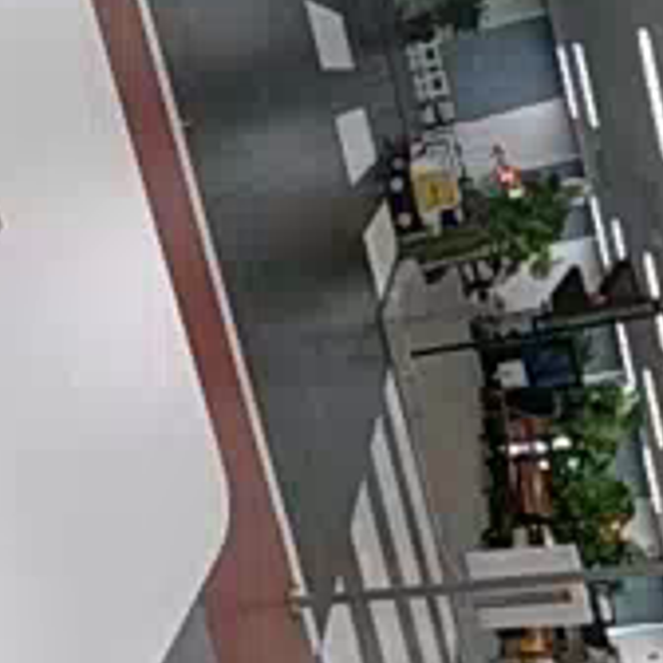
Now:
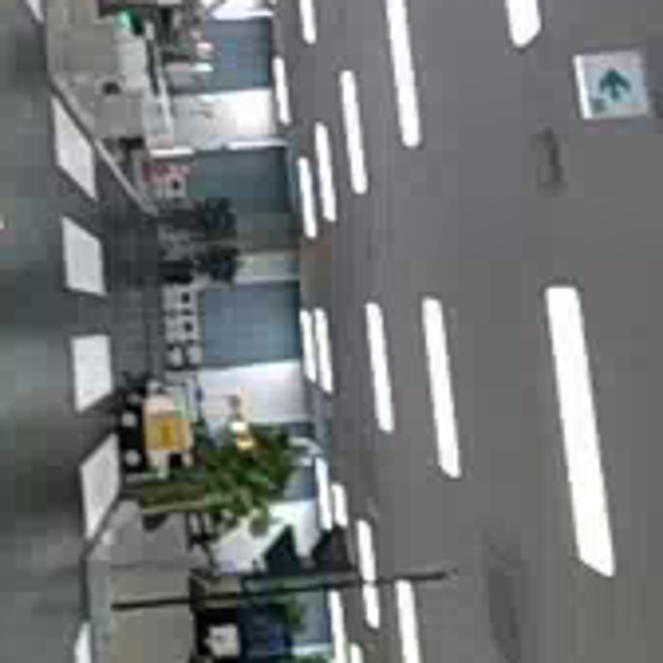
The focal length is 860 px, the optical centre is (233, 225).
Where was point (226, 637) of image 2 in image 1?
[513, 371]
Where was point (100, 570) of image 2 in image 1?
[394, 323]
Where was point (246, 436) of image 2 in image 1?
[515, 184]
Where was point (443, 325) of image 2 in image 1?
out of view
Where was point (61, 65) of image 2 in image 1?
out of view
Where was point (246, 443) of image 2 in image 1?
[517, 192]
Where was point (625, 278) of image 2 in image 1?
out of view
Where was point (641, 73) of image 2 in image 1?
out of view
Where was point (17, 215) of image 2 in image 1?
[267, 8]
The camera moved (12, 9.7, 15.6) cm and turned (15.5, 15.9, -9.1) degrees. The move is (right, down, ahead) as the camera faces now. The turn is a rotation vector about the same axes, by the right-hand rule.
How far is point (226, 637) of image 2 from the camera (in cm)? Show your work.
Same point in image 1: (513, 371)
Lens distortion: small
With the camera's turn undone = (513, 371) rotated by (-15.5, -15.9, 9.1) degrees = (232, 642)
Parallax in x = 232 - 226 = 6 px, too small to triangulate
Depth ≈ 1317.3 cm
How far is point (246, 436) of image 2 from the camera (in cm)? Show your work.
Same point in image 1: (515, 184)
Lens distortion: small
With the camera's turn undone = (515, 184) rotated by (-15.5, -15.9, 9.1) degrees = (255, 443)
Parallax in x = 255 - 246 = 9 px, too small to triangulate
Depth ≈ 932.7 cm
